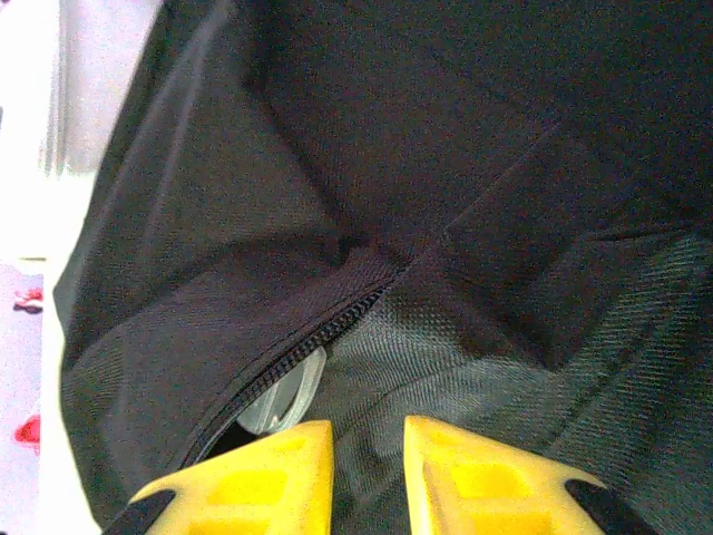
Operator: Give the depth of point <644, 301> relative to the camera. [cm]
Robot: Roughly 10.4 centimeters.
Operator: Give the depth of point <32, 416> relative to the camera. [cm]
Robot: Roughly 57.9 centimeters.
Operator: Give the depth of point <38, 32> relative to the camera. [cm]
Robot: Roughly 31.1 centimeters.
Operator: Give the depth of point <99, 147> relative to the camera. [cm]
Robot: Roughly 31.6 centimeters.
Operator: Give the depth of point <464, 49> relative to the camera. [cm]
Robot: Roughly 13.5 centimeters.
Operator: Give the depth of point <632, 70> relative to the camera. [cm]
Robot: Roughly 11.0 centimeters.
